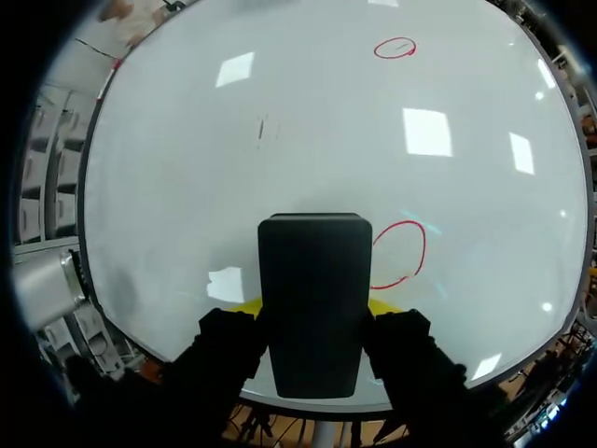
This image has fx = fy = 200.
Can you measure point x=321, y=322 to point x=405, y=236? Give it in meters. 0.067
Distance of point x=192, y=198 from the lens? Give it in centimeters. 12.6
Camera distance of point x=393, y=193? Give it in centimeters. 10.4
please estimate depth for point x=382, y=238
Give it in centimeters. 10.7
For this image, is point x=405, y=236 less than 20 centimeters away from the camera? yes
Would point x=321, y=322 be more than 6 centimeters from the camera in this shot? yes
